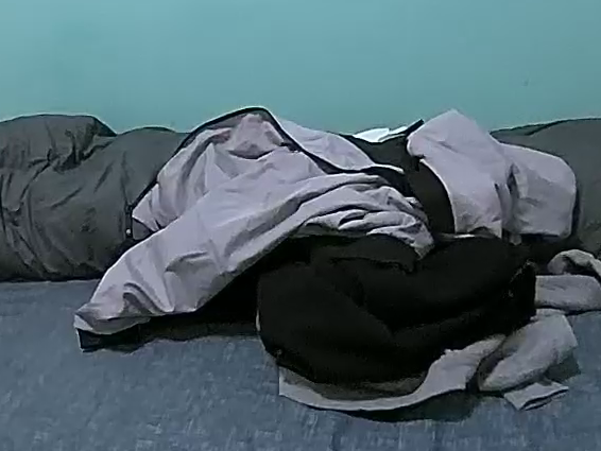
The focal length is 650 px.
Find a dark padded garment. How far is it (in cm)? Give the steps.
Position in the image: (342, 309)
Opposite edges: (257, 310), (532, 310)
Size in the image = 532 - 257 = 275 px
True size ≈ 34.2 cm
Distance = focal length × true size / size in the image = 650 × 34.2 / 275 = 80.8 cm
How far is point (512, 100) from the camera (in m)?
1.285
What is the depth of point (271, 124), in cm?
96.2
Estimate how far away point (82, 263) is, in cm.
108.5
